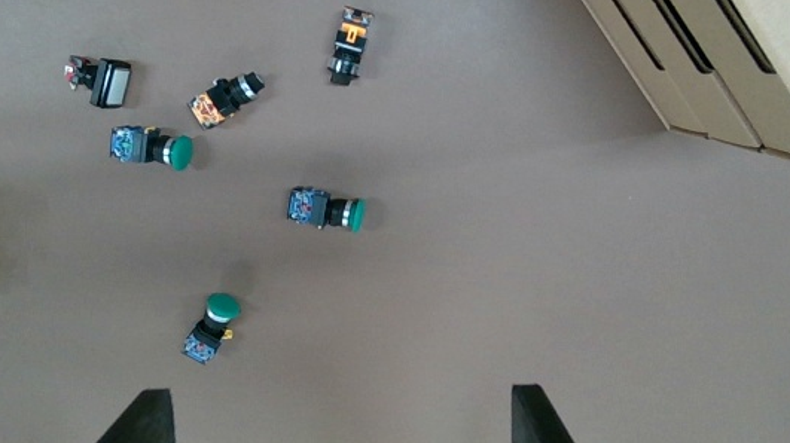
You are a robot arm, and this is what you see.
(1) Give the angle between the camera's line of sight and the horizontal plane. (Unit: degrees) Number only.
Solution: 74
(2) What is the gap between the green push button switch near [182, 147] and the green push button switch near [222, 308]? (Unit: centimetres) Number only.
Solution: 14.6
